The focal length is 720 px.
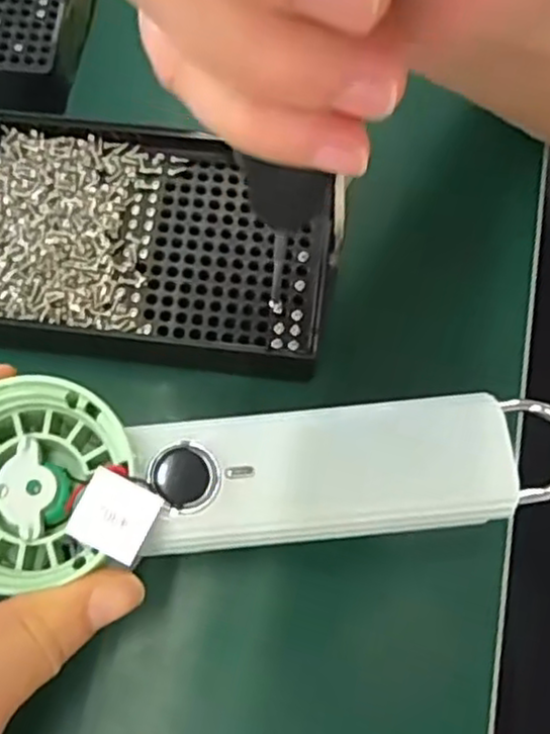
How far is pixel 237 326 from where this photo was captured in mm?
264

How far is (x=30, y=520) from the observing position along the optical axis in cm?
20.0

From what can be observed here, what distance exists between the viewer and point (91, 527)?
18.5cm

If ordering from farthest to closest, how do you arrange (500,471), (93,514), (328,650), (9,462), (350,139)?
(328,650) > (500,471) > (9,462) > (93,514) > (350,139)

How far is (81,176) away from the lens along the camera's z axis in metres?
0.277

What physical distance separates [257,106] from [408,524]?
13.4cm

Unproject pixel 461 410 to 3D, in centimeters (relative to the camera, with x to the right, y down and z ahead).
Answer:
(5.8, 1.5, 23.6)

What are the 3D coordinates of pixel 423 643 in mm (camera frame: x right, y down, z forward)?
(52, 99, 256)

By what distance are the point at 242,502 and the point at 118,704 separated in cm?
8.3

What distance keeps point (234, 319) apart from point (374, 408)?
0.063m

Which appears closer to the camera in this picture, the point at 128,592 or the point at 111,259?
the point at 128,592

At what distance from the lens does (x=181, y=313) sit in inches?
10.40

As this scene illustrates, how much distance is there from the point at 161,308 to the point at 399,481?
106 millimetres

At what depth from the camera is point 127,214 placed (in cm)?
27.5

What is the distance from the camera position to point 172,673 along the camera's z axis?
0.235 m

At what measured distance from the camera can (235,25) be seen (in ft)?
0.439

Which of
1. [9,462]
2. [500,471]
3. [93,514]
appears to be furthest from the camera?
[500,471]

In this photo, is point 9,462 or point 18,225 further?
point 18,225

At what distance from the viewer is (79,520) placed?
0.607 ft

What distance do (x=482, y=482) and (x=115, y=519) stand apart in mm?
113

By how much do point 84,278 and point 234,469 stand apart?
9.8cm

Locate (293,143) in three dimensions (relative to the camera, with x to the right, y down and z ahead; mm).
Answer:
(3, -46, 153)

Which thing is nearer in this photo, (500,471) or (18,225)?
(500,471)
